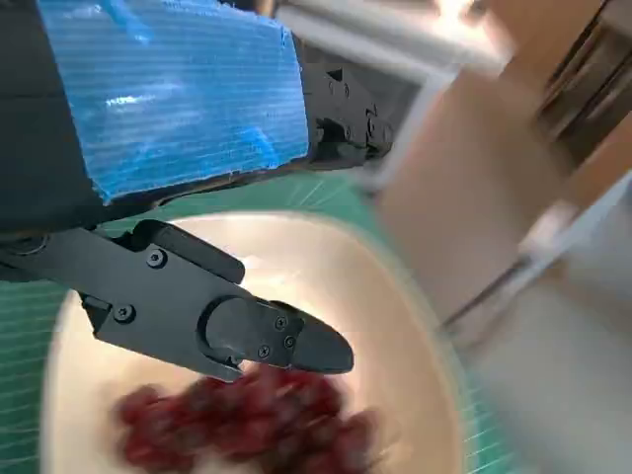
farther object (the point at column 426, row 15 | the point at column 224, row 412)	point at column 426, row 15
sensor-to-point at column 366, row 274 distance (centimetres)	32
closer to camera (the point at column 300, row 260 vs the point at column 65, row 334)	point at column 65, row 334
camera depth of the point at column 256, row 252 (centimetres)	32
3D distance between the point at column 215, row 226 and the point at column 426, row 15 (centimetres)	123
depth reading for the point at column 215, row 226 (centimetres)	30
